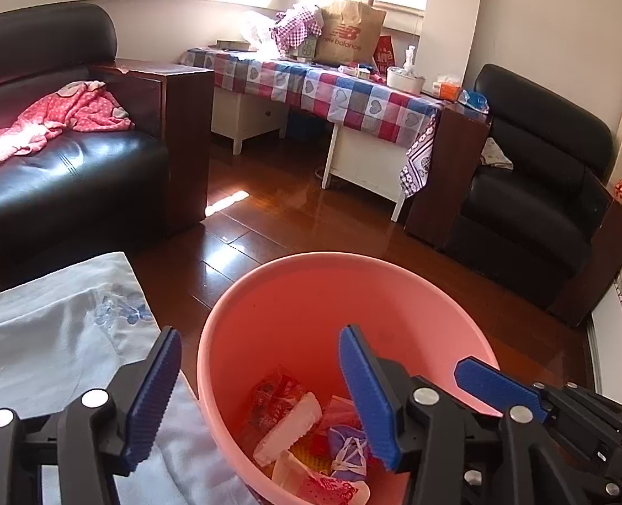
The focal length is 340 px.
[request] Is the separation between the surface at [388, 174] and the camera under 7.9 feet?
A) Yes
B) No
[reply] A
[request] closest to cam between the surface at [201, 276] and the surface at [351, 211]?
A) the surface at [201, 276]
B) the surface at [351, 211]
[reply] A
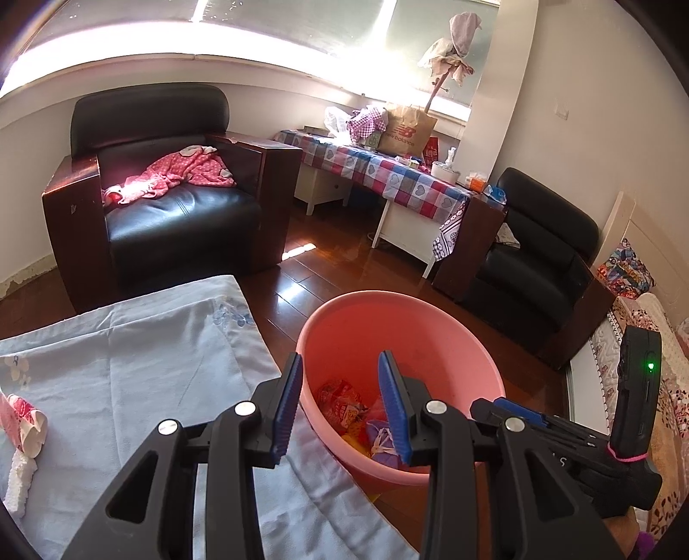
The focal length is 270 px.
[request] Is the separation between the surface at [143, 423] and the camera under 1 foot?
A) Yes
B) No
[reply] A
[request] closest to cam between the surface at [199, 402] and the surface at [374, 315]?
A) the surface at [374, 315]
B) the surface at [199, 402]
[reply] B
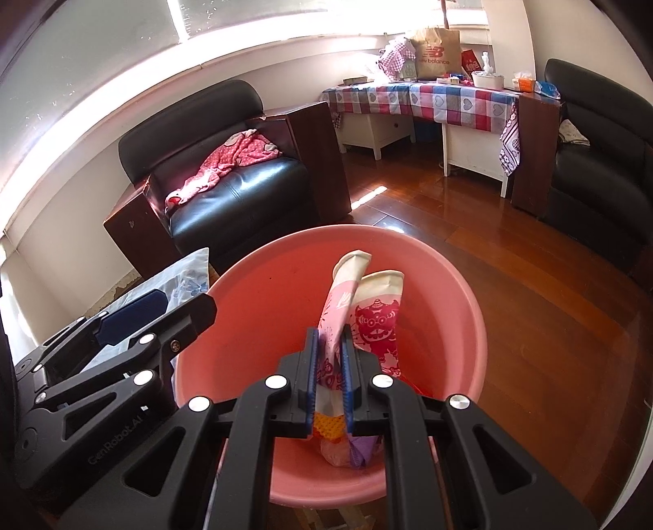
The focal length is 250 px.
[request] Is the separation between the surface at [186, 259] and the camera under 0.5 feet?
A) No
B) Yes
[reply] A
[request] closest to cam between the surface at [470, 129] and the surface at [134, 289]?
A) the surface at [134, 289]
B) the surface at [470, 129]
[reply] A
